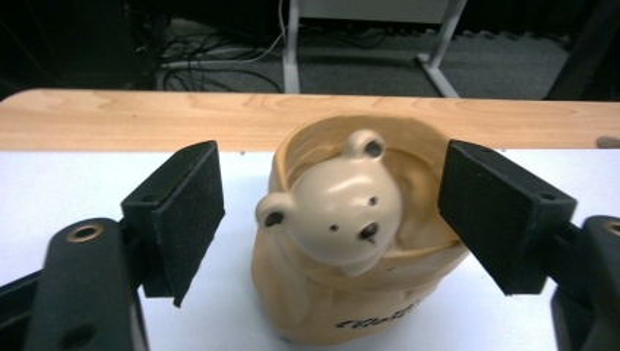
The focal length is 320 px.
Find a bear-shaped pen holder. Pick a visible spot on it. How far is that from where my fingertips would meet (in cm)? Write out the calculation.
Where the fingertips would meet: at (323, 161), depth ≈ 10.8 cm
Bear-shaped pen holder: at (358, 246), depth ≈ 6.7 cm
Ahead = object depth - fingertip depth = 6.7 - 10.8 = -4.1 cm
Right of the fingertips ≈ 0.6 cm
Down from the fingertips ≈ 2.0 cm
Straight-line distance = sqrt(ahead^2 + right^2 + down^2) = sqrt((-4.1)^2 + 0.6^2 + 2.0^2) = 4.6 cm
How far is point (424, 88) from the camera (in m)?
1.549
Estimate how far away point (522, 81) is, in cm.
168.7
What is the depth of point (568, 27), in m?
2.054
